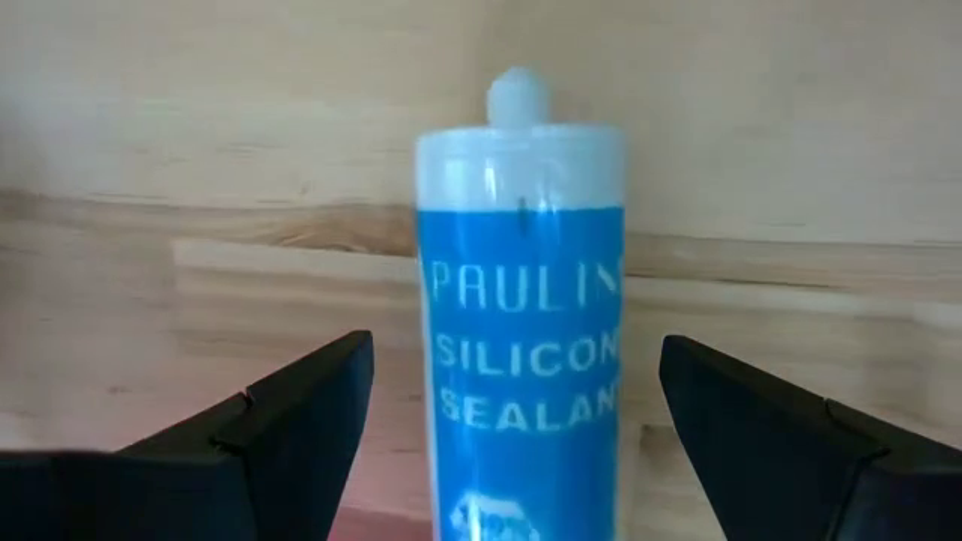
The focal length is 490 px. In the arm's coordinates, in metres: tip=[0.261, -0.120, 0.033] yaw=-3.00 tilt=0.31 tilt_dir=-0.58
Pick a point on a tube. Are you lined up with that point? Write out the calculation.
Tube: at (523, 331)
Spot straight below the gripper: (529, 360)
Error right in the picture: about 0.000 m
Error up in the picture: about 0.010 m
Picture right, in the arm's axes = (cos(yaw), sin(yaw)) = (cos(-3.00), sin(-3.00)) = (-0.990, -0.141)
Picture up, in the arm's axes = (-sin(yaw), cos(yaw)) = (0.141, -0.990)
Move = error right * picture right + error up * picture up = 0.000 * (-0.990, -0.141) + 0.010 * (0.141, -0.990) = (0.001, -0.010) m
Target = tip + move = (0.261, -0.120) + (0.001, -0.010) = (0.262, -0.130) m
Distance to move = sqrt(0.001^2 + (-0.010)^2) = 0.010 m
Lined up (within 0.02 m)? 0.010 < 0.02, so yes
